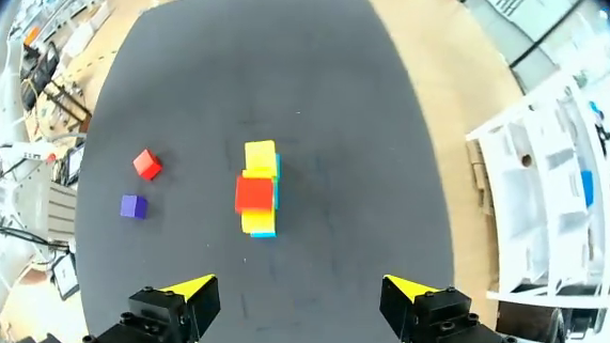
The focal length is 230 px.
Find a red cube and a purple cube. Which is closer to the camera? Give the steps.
Red cube: at (252, 191), depth ≈ 18.8 cm
Purple cube: at (134, 206), depth ≈ 25.0 cm
Comparison: 18.8 < 25.0
Closer: red cube
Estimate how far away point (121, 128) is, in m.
0.297
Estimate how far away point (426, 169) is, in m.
0.348
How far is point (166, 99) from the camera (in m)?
0.317
